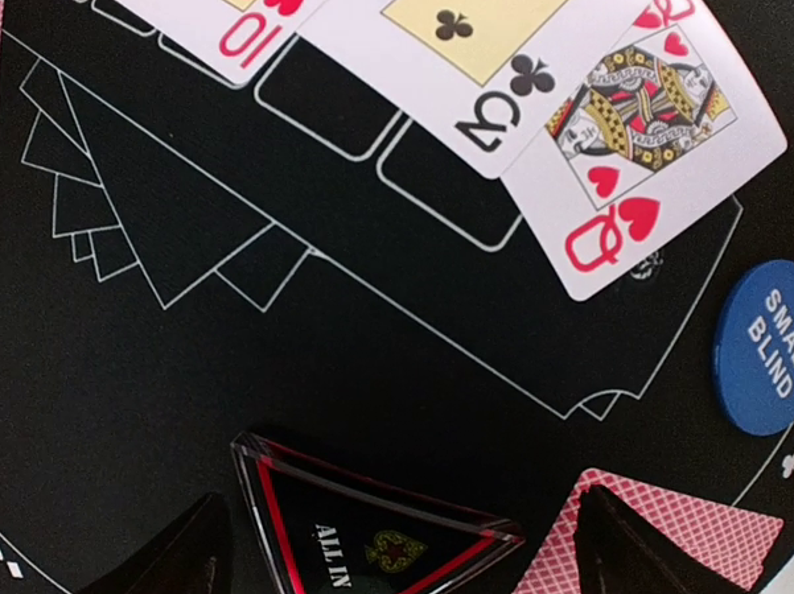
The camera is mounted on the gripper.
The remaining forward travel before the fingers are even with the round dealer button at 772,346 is 0.016 m.
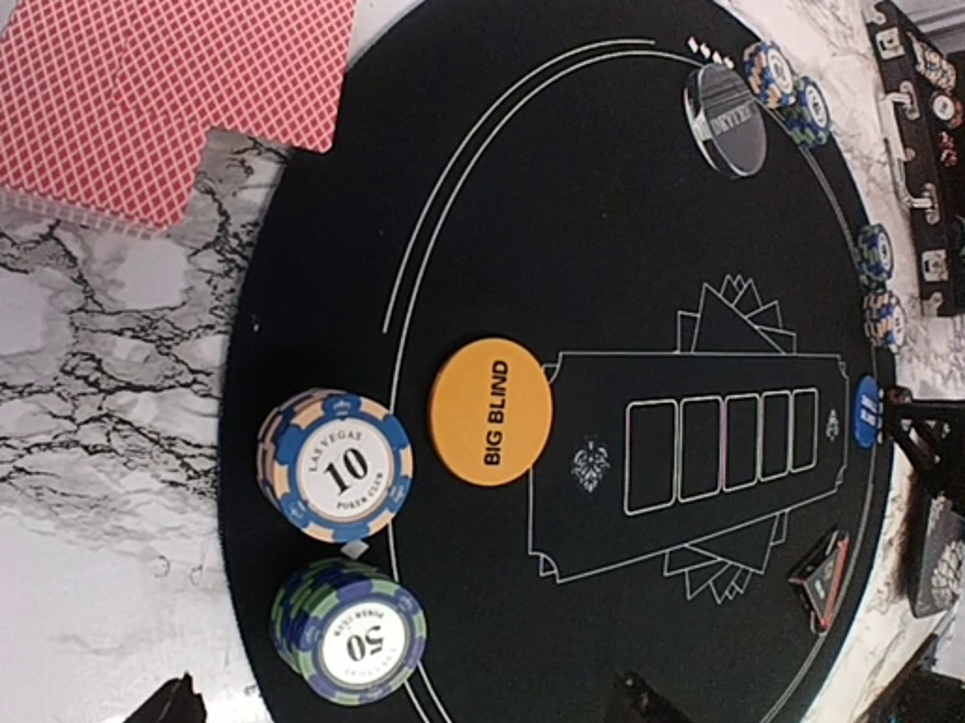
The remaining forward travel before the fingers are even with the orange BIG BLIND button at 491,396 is 0.125 m.
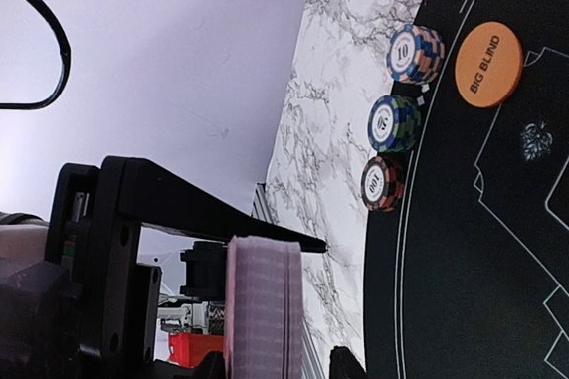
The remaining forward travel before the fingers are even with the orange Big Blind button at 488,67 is 0.102 m.
